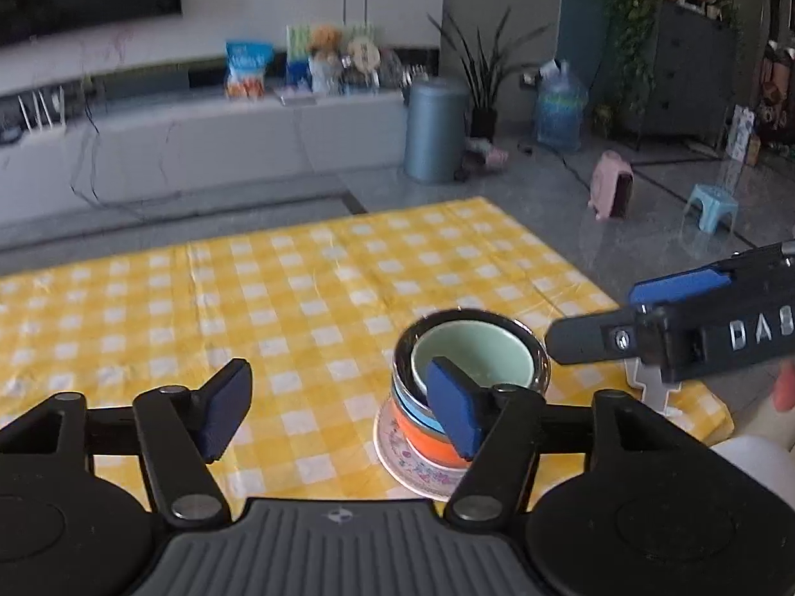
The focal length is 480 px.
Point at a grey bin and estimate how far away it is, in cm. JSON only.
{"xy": [438, 104], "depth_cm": 176.0}
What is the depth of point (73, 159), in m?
1.597
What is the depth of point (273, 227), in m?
1.606
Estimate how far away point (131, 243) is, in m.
1.506
